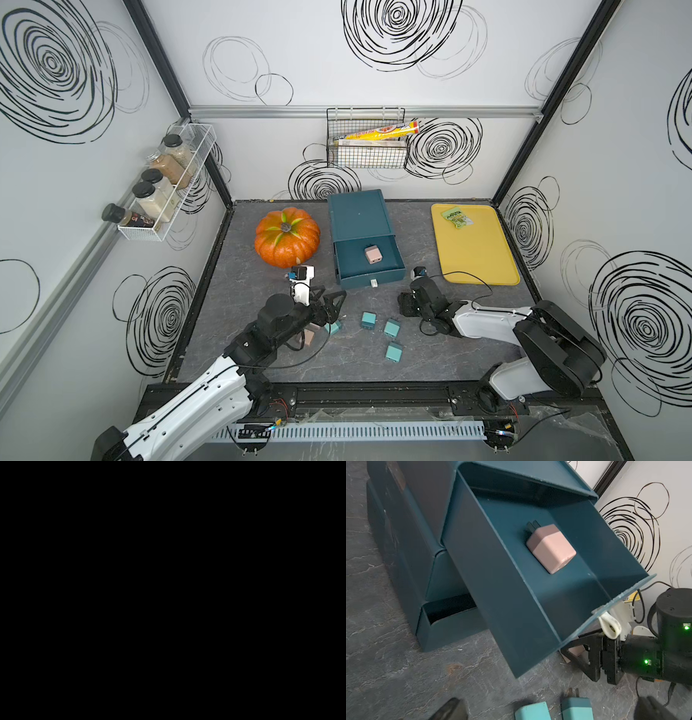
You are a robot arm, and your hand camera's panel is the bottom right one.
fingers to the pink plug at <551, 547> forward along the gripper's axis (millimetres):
162
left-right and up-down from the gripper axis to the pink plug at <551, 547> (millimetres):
right: 2 and up: 21
